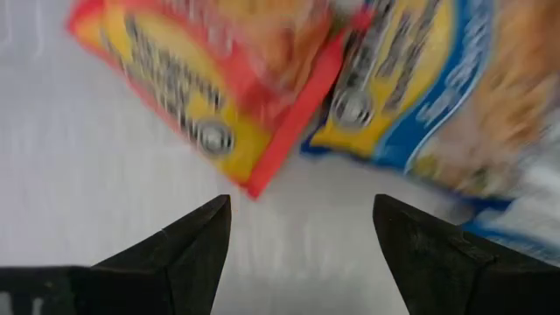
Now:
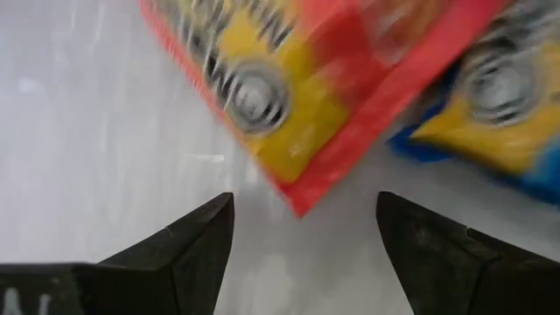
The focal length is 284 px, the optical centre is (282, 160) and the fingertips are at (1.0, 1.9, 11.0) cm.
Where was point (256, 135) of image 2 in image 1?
[218, 156]
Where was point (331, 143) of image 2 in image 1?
[264, 153]
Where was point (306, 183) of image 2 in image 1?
[255, 179]
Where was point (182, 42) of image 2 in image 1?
[161, 106]
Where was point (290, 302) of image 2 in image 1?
[270, 257]
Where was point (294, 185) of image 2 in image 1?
[248, 182]
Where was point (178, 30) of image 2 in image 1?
[157, 100]
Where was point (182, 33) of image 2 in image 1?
[160, 102]
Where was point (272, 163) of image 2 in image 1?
[232, 171]
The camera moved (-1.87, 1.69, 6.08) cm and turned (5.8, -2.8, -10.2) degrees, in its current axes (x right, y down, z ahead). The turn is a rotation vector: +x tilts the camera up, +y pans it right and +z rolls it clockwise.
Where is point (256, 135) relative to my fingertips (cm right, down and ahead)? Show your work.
Same point in image 1: (218, 156)
Lens distortion: small
With the camera's turn undone = (218, 156) rotated by (-5.8, 2.8, 10.2) degrees = (231, 175)
Shift in y = 175 - 135 = 40 px
Pixels from centre = 175 - 160 = 15 px
Depth = (focal length * move down - pixels from centre * move ahead) / shift = (284 * 1.69 - 15 * 6.08) / 40 = (479.96 - 91.2) / 40 = 388.76 / 40 = 9.7 cm
Right of the camera = (x - centre x) * depth / focal length = (256 - 282) * 9.7 / 284 = -0.9 cm
Down from the camera = (y - centre y) * depth / focal length = (135 - 160) * 9.7 / 284 = -0.9 cm
Offset = (right, down, depth) - fingertips = (-0.9, -0.9, 9.7) - (1.0, 1.9, 11.0) = (-1.9, -2.8, -1.3) cm
Would closing now pinch that exact spot? no
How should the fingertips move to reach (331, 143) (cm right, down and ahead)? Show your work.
Same point in image 1: (264, 153)
Lens distortion: small
With the camera's turn undone = (264, 153) rotated by (-5.8, 2.8, 10.2) degrees = (277, 180)
Shift in x = 277 - 331 = -54 px
Pixels from centre = 277 - 282 = -5 px
Depth = (focal length * move right - pixels from centre * move ahead) / shift = (284 * (-1.87) - (-5) * 6.08) / (-54) = (-531.08 - (-30.4)) / (-54) = -500.68 / (-54) = 9.3 cm
Right of the camera = (x - centre x) * depth / focal length = (331 - 282) * 9.3 / 284 = 1.6 cm
Down from the camera = (y - centre y) * depth / focal length = (143 - 160) * 9.3 / 284 = -0.6 cm
Offset = (right, down, depth) - fingertips = (1.6, -0.6, 9.3) - (1.0, 1.9, 11.0) = (0.6, -2.5, -1.7) cm
Would closing now pinch that exact spot? no
